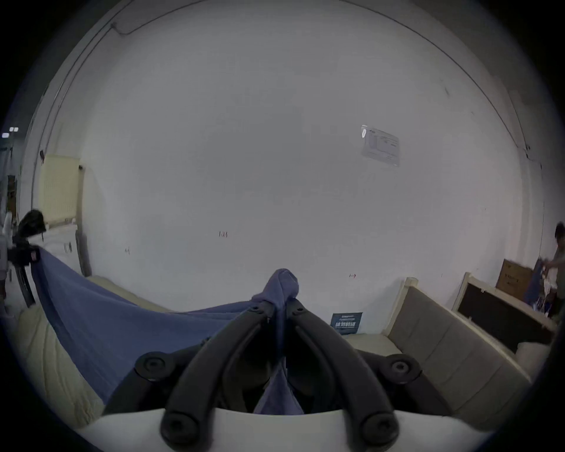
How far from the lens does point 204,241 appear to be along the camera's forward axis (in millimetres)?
691

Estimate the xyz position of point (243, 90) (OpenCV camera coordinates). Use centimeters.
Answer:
(-18.4, -63.9, 60.1)

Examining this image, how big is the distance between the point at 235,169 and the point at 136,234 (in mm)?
661

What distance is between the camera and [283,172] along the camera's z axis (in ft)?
2.177

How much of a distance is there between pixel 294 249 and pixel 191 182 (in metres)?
0.543

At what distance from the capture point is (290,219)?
0.690 m

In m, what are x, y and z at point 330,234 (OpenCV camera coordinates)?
(0.206, 0.037, 0.703)

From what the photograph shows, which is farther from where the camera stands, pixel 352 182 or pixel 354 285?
pixel 354 285

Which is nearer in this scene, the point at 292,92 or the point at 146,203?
the point at 292,92

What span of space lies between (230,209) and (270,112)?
1.517 ft

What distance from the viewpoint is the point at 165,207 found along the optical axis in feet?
2.188

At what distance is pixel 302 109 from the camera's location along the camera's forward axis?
62.5cm

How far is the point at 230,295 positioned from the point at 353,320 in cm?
65.1

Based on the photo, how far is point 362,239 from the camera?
0.708 metres

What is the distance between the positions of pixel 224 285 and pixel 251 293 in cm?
13.2

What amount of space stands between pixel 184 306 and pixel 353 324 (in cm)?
91.9

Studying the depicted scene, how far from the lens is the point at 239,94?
1.981 feet

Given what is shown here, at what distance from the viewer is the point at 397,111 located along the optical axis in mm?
619

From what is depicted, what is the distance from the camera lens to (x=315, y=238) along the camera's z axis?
703 mm

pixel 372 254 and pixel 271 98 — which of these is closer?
pixel 271 98

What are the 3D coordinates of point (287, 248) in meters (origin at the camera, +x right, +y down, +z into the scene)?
(0.020, 0.093, 0.705)
